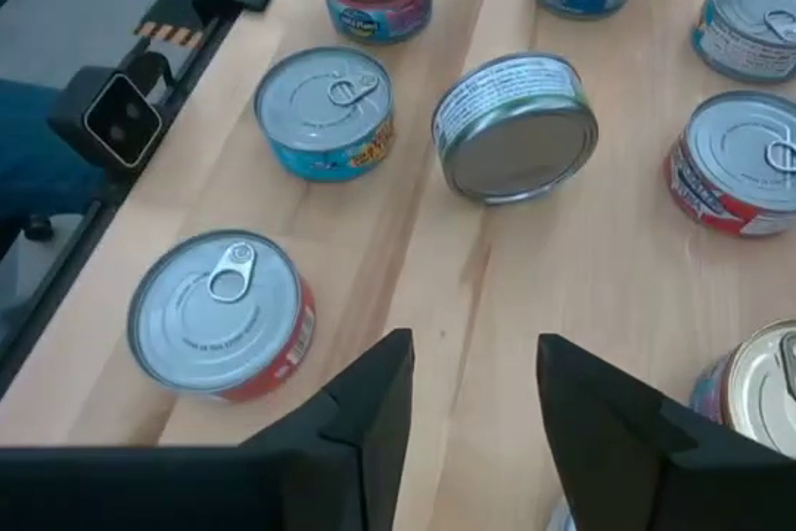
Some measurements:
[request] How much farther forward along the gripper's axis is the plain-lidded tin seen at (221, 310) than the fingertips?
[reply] 11.8 centimetres
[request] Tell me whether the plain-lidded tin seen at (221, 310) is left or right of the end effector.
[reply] left
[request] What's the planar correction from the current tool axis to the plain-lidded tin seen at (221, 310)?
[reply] left 11.8 centimetres and down 4.6 centimetres
